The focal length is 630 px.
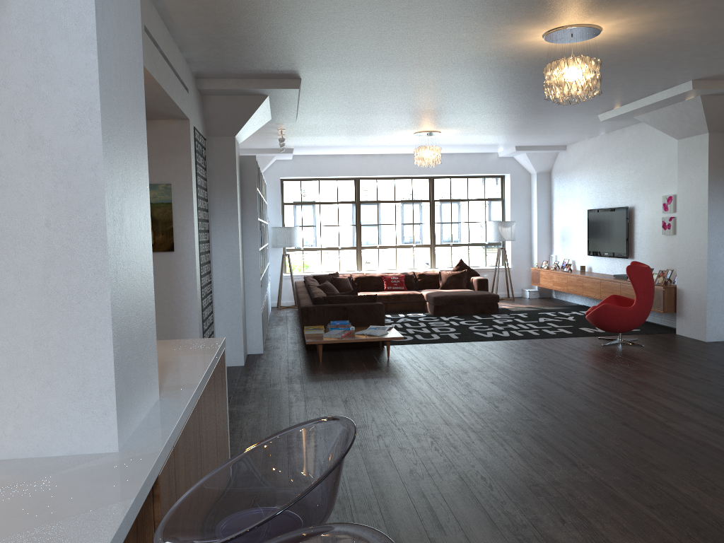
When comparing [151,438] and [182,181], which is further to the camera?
[182,181]

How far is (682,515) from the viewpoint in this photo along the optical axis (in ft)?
10.4

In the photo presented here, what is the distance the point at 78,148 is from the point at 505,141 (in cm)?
1015

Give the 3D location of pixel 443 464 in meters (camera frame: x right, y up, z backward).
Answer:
(0.51, -1.21, -3.94)

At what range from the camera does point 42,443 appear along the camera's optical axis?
70.8 inches

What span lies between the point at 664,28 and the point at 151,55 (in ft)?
12.6

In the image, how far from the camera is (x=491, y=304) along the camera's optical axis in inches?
418

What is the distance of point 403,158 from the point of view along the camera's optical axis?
41.5ft

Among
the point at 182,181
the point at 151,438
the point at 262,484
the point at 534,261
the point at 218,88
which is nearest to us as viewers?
the point at 262,484

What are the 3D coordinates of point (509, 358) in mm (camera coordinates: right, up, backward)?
(1653, -979, -7031)

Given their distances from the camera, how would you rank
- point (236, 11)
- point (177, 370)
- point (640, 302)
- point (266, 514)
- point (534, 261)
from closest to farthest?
1. point (266, 514)
2. point (177, 370)
3. point (236, 11)
4. point (640, 302)
5. point (534, 261)

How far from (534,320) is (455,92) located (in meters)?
4.20

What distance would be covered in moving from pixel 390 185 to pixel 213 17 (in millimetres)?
8813

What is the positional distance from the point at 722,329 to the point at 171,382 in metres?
7.29

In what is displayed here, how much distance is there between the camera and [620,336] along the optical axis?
25.6ft

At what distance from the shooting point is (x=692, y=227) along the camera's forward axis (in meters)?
7.90

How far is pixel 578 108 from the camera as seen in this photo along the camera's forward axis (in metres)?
8.18

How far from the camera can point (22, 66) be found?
5.67ft

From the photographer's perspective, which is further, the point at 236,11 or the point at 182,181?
the point at 182,181

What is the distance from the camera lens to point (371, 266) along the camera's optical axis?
515 inches

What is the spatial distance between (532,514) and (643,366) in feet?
12.6

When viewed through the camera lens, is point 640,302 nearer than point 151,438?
No

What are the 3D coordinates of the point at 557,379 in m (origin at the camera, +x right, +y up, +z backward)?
(1.88, -1.04, -6.04)
